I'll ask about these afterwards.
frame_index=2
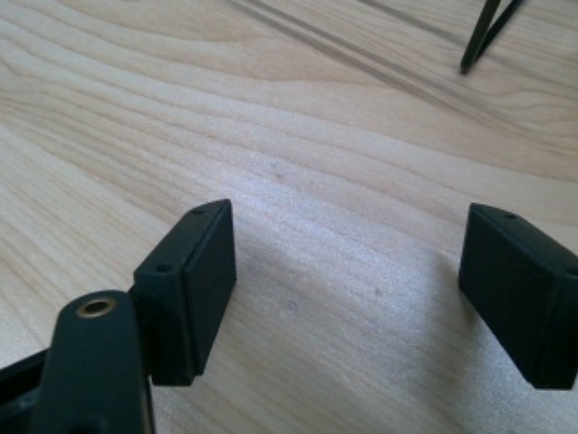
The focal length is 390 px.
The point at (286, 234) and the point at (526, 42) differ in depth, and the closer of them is the point at (286, 234).
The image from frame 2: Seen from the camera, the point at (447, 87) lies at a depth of 13.9 cm.
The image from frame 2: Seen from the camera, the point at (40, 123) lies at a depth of 14.0 cm.
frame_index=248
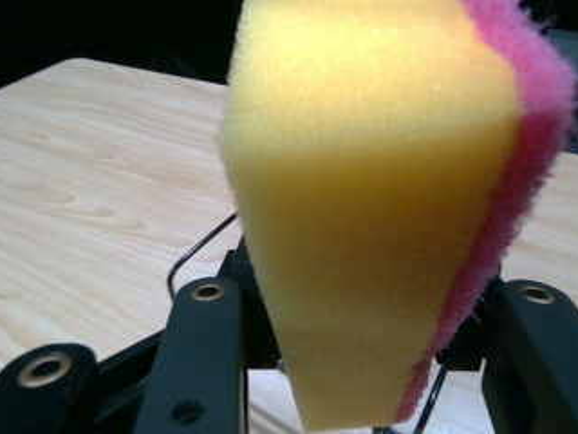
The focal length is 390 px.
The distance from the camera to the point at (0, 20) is 106.8 cm.
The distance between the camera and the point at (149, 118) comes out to 46.1 cm.
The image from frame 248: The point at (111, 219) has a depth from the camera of 33.7 cm.
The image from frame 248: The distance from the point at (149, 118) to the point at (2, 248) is 20.5 cm.
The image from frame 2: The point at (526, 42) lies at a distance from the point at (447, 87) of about 4.5 cm.
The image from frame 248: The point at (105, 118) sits 47.0 cm from the camera.
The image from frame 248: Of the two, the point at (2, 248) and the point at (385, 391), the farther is the point at (2, 248).
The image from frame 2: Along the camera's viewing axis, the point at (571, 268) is 6.2 cm out.
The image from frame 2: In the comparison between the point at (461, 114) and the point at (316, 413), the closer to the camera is the point at (316, 413).
